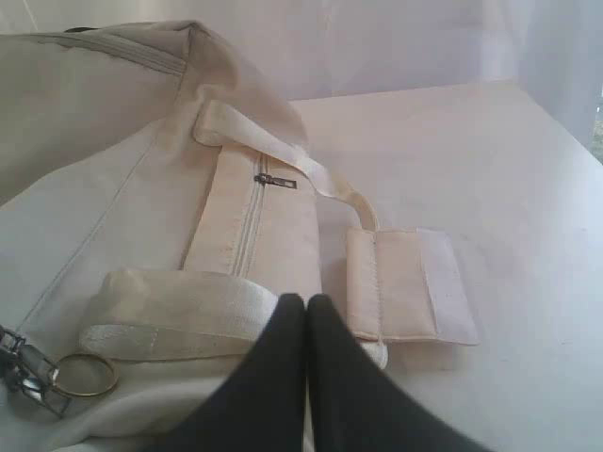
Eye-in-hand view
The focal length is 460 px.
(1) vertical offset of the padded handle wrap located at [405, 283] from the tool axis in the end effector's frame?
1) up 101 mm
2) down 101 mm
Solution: 2)
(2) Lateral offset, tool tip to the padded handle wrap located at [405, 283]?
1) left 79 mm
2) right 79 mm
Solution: 2)
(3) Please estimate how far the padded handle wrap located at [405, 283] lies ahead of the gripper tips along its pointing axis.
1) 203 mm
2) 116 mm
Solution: 1)
